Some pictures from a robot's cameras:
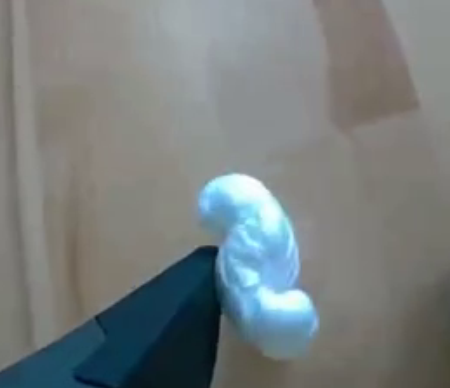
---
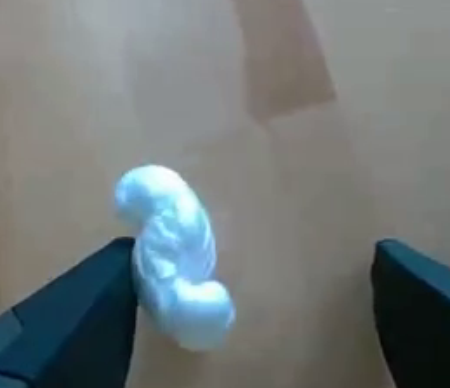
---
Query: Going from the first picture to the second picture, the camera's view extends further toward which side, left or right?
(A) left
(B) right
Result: B
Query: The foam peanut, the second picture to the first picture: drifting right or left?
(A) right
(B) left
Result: A
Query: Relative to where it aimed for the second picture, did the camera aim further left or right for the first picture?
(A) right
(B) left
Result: B
